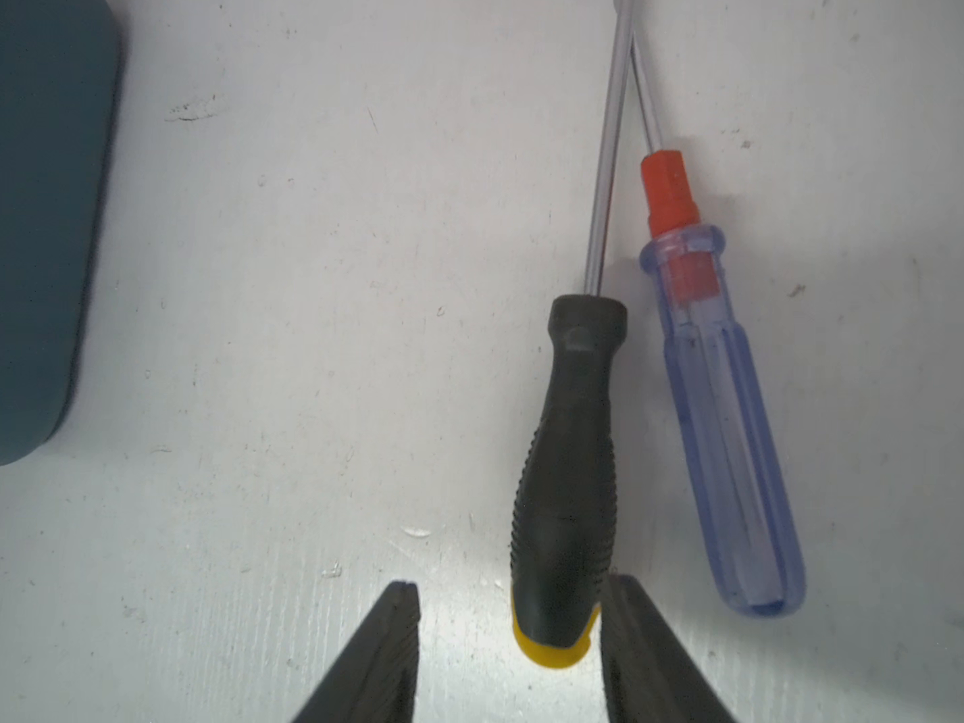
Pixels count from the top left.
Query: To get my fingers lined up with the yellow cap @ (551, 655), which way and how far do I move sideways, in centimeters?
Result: 1.3 centimeters right
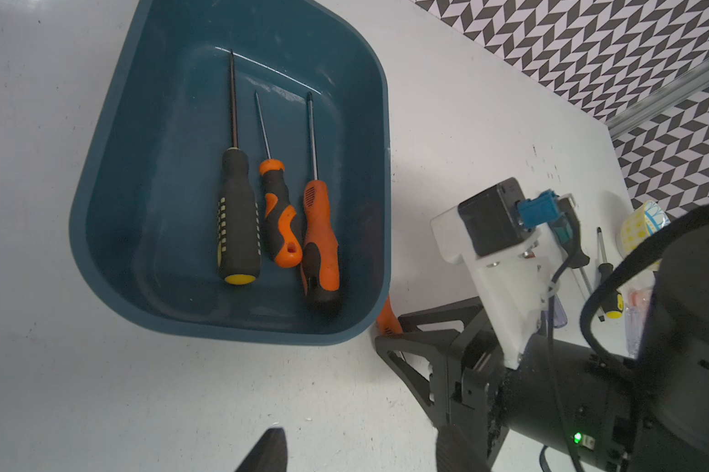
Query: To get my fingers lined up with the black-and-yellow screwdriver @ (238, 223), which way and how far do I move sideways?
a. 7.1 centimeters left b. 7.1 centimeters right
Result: a
